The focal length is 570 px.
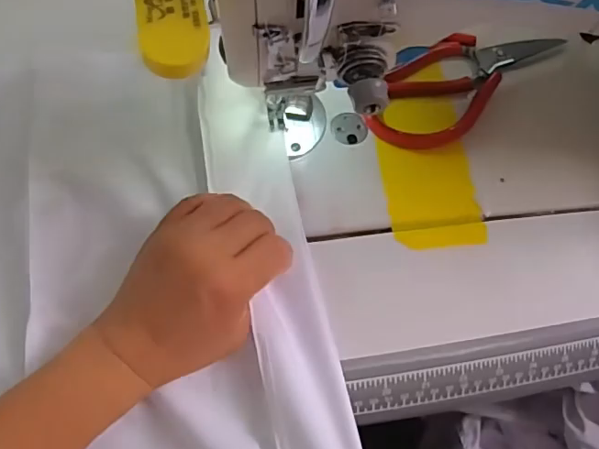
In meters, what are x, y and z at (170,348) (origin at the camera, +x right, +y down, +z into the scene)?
(-0.067, 0.064, 0.282)

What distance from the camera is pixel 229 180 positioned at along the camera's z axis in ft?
1.166

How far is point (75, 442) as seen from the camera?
0.271 metres

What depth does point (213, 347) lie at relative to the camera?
284mm

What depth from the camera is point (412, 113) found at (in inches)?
15.07

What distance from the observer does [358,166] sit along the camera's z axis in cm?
37.4

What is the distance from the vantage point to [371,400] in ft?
1.091

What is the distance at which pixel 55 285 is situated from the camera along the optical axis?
1.079ft

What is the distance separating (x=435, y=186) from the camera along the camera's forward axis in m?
0.370

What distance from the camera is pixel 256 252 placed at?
11.58 inches

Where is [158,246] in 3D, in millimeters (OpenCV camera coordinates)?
(-76, 11, 298)
